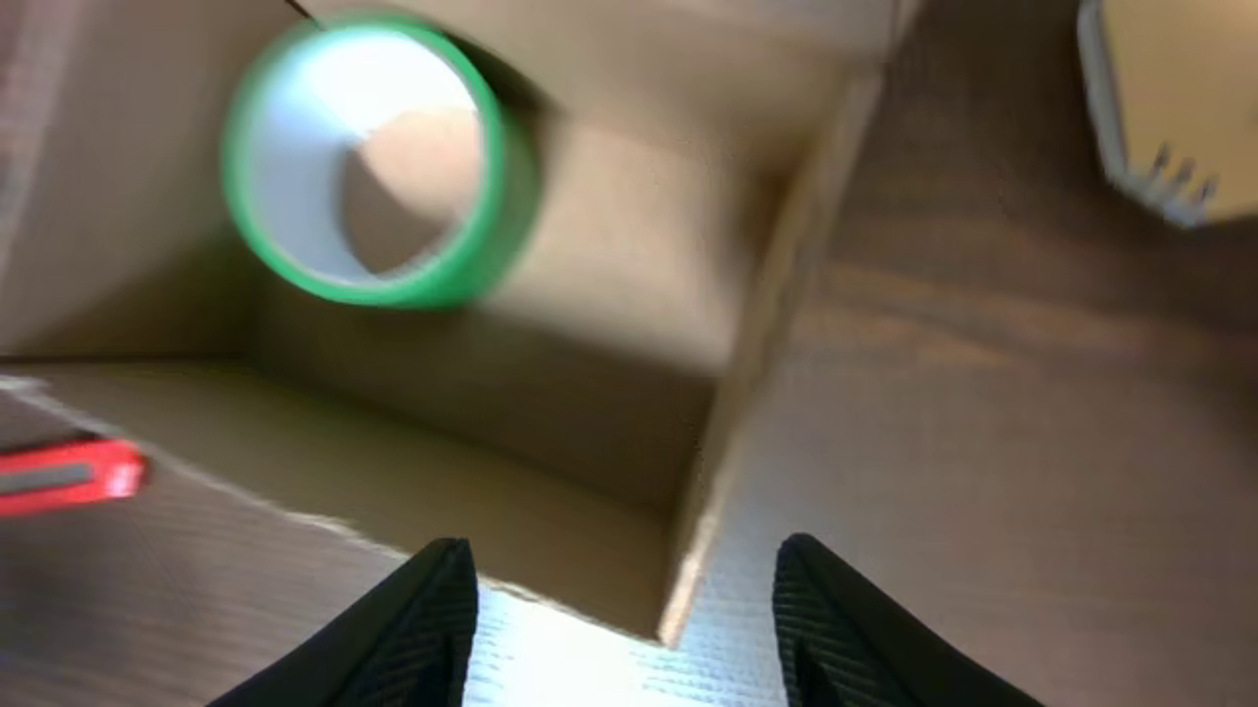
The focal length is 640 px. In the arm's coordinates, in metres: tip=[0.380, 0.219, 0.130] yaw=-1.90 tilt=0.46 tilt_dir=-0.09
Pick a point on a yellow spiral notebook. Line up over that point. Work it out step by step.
Yellow spiral notebook: pixel (1168, 50)
Going straight down, the gripper lands at: (669, 456)
Error right in the image ~ 0.152 m
Error up in the image ~ 0.129 m
Image right, in the arm's axes = (cos(yaw), sin(yaw)) = (cos(-1.90), sin(-1.90)) = (-0.323, -0.946)
Image up, in the arm's axes = (-sin(yaw), cos(yaw)) = (0.946, -0.323)
Move = error right * image right + error up * image up = 0.152 * (-0.323, -0.946) + 0.129 * (0.946, -0.323) = (0.073, -0.185) m
Target = tip + move = (0.380, 0.219) + (0.073, -0.185) = (0.453, 0.034) m
Distance to move = sqrt(0.073**2 + (-0.185)**2) = 0.199 m
Lined up to begin with (within 0.02 m)? 0.199 >= 0.02, so no
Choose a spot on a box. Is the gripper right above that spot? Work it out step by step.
Box: pixel (517, 421)
Going straight down, the gripper lands at: (669, 456)
Error right in the image ~ -0.056 m
Error up in the image ~ 0.013 m
Image right, in the arm's axes = (cos(yaw), sin(yaw)) = (cos(-1.90), sin(-1.90)) = (-0.323, -0.946)
Image up, in the arm's axes = (-sin(yaw), cos(yaw)) = (0.946, -0.323)
Move = error right * image right + error up * image up = -0.056 * (-0.323, -0.946) + 0.013 * (0.946, -0.323) = (0.030, 0.049) m
Target = tip + move = (0.380, 0.219) + (0.030, 0.049) = (0.410, 0.268) m
Distance to move = sqrt(0.030**2 + 0.049**2) = 0.057 m
Lined up (within 0.02 m)? 0.057 >= 0.02, so no
